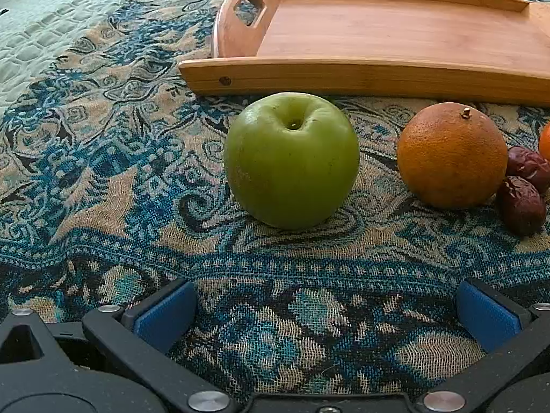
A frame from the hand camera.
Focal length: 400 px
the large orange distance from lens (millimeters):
161
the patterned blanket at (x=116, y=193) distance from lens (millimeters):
178
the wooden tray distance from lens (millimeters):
332
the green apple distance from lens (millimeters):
142
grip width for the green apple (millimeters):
53
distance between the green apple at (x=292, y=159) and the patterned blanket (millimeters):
99
